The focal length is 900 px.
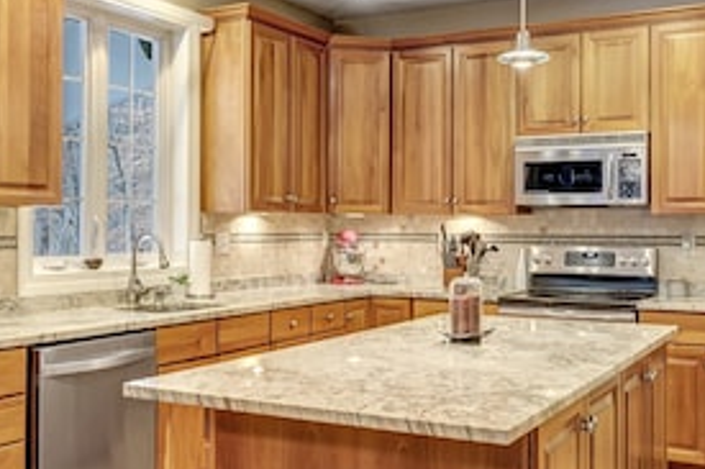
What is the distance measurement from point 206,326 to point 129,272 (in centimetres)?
71

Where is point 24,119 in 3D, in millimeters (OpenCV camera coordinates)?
(-1293, -451, 3563)

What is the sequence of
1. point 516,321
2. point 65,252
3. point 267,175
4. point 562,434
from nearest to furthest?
point 562,434, point 516,321, point 65,252, point 267,175

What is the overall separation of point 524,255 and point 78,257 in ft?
9.03

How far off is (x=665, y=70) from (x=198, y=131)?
102 inches

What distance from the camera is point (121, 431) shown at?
3603 mm

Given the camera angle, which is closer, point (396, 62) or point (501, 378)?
point (501, 378)

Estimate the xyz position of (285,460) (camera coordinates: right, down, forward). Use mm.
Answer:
(-170, 576, 2266)

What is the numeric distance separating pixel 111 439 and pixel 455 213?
9.27 ft

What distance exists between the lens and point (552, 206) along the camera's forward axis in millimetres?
5368

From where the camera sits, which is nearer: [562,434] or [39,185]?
[562,434]

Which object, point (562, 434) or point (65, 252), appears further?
point (65, 252)

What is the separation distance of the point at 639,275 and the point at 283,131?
7.40 ft

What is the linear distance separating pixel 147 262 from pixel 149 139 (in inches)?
26.7

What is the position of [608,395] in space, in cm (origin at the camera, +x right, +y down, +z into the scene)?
(74, 47, 260)

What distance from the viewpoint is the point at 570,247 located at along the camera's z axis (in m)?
5.52

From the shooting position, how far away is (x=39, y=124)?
3633mm

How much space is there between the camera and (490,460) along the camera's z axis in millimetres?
2008

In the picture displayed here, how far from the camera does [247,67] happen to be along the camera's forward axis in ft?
16.5

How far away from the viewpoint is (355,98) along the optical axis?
5.82 meters

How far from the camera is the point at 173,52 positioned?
5.00 metres

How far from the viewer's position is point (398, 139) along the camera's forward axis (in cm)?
578

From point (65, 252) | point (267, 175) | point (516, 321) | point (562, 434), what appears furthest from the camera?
point (267, 175)
